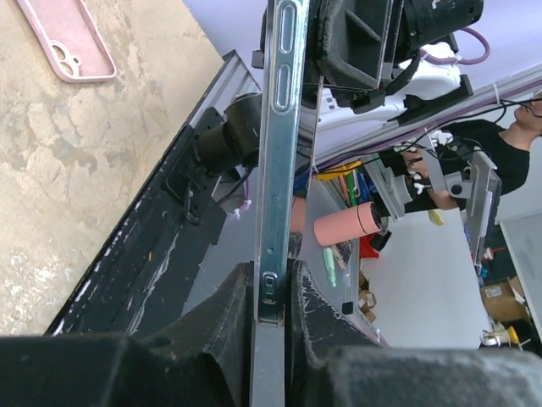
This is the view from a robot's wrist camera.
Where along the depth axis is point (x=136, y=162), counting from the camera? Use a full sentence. The distance between the camera and point (x=136, y=162) comes out to 0.447 m.
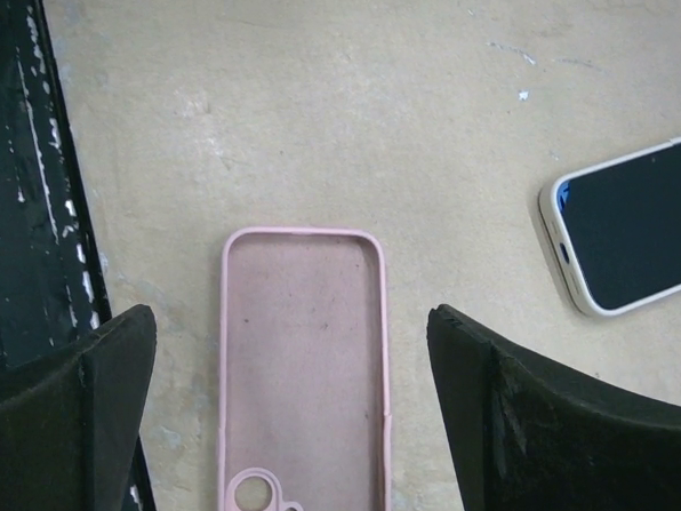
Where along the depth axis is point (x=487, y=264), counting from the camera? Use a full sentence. The distance between the camera and point (x=487, y=264) comes out to 0.258 m.
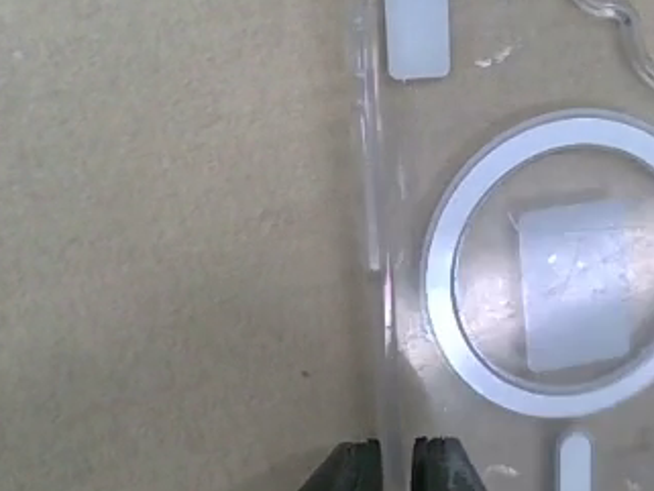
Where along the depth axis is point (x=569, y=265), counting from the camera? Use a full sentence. The distance between the camera and point (x=569, y=265) comes out to 0.155 m.
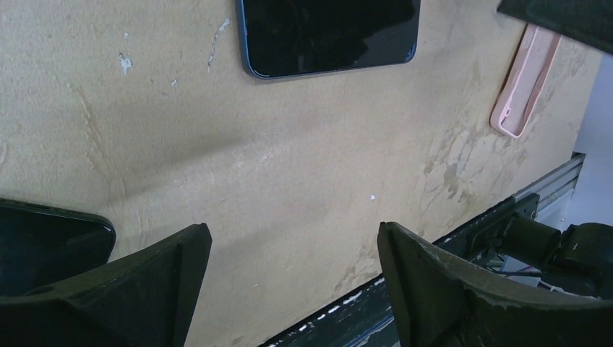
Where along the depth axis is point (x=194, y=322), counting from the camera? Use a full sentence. The distance between the camera and point (x=194, y=322) comes out to 0.214 m.
